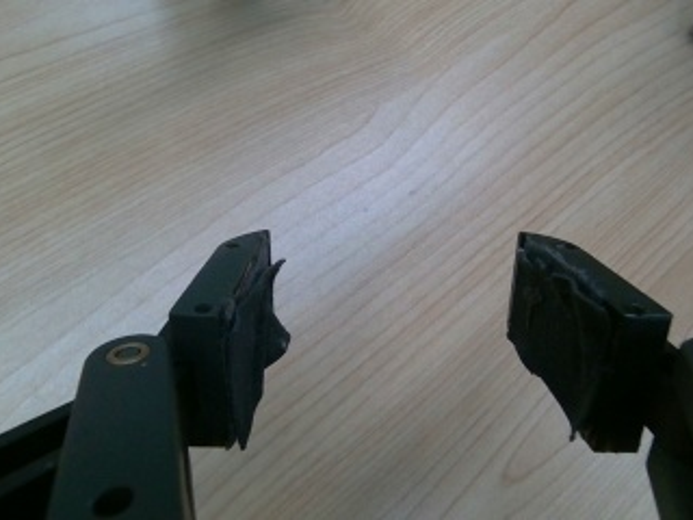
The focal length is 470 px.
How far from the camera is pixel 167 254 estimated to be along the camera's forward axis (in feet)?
0.501

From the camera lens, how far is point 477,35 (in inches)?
8.00

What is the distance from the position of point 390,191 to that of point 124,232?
92mm

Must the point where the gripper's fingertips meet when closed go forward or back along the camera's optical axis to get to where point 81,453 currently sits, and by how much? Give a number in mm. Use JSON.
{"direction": "back", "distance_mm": 59}

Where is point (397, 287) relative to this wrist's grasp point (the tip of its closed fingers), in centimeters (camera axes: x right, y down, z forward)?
(0.8, 0.7, 5.2)

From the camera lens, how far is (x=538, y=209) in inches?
7.20

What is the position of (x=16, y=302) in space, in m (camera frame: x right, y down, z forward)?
(-0.099, 0.013, 0.141)

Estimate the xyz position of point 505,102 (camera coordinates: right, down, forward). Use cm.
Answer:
(6.6, -6.5, 19.5)

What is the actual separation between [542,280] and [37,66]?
0.179 metres

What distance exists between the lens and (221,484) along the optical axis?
136 millimetres

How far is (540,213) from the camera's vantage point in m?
0.182

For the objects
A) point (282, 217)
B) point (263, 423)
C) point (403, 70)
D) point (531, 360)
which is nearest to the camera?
point (531, 360)

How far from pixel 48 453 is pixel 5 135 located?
13.4 centimetres

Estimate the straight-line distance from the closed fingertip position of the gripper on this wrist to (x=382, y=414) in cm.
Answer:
6.1

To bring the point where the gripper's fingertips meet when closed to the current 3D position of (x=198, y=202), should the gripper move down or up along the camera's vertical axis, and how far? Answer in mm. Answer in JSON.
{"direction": "up", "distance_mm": 22}

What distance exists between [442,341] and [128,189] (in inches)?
4.63

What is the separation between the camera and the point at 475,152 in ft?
0.608

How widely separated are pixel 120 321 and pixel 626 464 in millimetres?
174

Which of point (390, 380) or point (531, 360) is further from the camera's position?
point (390, 380)

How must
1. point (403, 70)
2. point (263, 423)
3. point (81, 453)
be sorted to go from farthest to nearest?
point (403, 70) > point (263, 423) > point (81, 453)

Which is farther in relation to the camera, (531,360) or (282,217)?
(282,217)

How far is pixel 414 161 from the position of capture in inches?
7.06

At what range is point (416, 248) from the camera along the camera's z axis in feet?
0.554

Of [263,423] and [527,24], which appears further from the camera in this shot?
[527,24]

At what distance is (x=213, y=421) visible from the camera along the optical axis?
3.00 inches

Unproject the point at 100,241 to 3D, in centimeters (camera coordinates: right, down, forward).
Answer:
(-7.9, -0.6, 15.0)

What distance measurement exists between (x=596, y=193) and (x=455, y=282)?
0.075 metres
